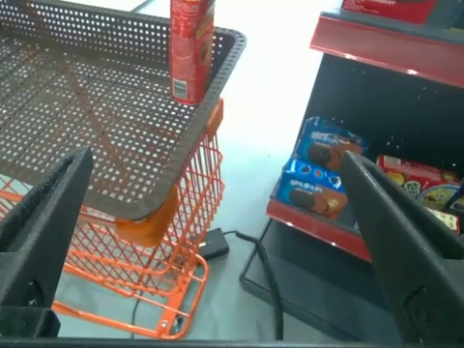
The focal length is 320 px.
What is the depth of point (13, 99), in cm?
50.1
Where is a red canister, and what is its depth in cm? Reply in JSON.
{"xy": [193, 48], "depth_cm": 41.8}
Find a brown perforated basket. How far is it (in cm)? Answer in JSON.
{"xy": [25, 115], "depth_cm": 47.8}
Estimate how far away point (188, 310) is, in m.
0.971
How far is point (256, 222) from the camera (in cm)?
122.5
